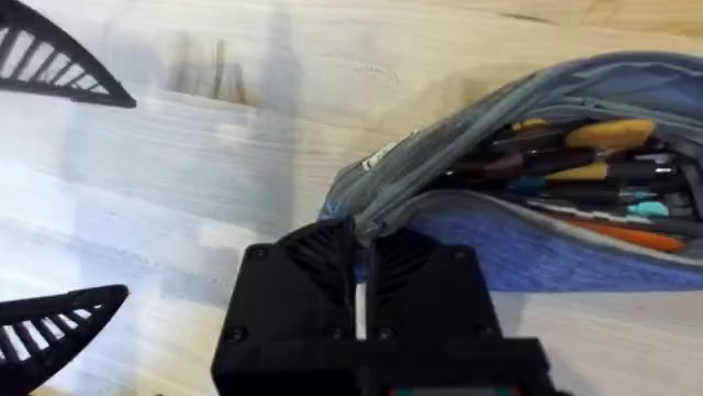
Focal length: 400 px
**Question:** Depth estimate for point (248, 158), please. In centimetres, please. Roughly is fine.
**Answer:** 31

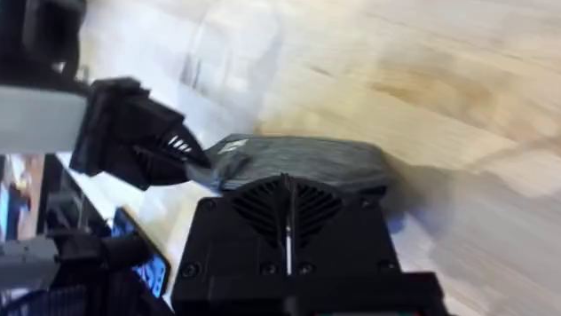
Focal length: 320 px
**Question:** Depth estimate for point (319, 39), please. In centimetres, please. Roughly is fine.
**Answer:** 35

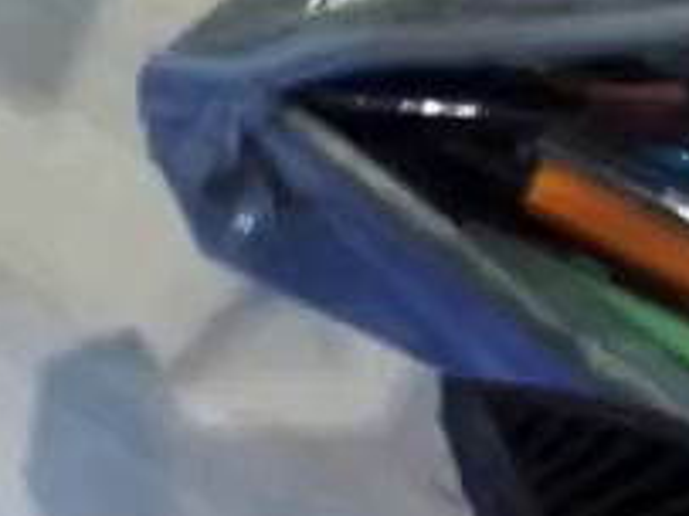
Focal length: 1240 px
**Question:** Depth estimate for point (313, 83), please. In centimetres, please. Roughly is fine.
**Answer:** 25

